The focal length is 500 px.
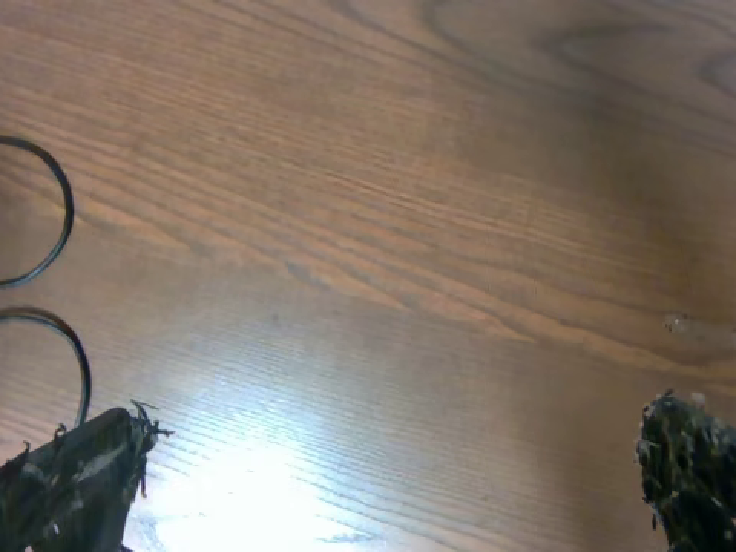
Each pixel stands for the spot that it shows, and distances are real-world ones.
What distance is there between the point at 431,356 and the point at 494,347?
0.05 metres

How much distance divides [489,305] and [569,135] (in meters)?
0.15

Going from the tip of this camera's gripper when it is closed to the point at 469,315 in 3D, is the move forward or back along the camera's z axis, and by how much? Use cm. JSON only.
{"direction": "forward", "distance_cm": 30.3}

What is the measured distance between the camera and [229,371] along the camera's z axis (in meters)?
0.40

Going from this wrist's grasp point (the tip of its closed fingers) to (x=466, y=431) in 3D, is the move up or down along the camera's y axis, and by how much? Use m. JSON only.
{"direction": "down", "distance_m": 0.090}

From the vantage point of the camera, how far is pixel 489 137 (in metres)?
0.40

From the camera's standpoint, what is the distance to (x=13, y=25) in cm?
41.6

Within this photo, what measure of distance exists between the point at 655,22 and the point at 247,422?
47.0 centimetres

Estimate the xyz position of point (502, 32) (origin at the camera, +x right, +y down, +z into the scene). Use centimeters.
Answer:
(11.2, -20.2, 40.8)

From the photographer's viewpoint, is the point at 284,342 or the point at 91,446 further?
the point at 284,342

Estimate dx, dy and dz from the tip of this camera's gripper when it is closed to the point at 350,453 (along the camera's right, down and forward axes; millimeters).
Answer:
(-16, 106, 301)

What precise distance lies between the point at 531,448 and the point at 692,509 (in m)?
0.34

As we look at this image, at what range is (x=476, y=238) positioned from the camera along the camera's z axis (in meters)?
0.40

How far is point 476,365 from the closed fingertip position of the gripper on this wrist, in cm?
31.5

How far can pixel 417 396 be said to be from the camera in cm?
39.6

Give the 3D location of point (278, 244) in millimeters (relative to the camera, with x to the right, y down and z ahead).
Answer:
(-72, -25, 404)

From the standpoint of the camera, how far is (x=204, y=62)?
0.41 meters

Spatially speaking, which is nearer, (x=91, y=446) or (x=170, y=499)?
(x=91, y=446)

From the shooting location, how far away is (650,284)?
397 millimetres

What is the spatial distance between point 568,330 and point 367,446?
186mm

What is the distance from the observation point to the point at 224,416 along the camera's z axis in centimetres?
39.8

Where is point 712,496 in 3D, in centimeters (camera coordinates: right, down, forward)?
(5.3, 3.4, 7.5)

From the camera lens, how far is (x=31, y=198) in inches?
16.08

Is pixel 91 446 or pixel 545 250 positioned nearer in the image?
pixel 91 446

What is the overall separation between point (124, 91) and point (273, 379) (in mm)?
266
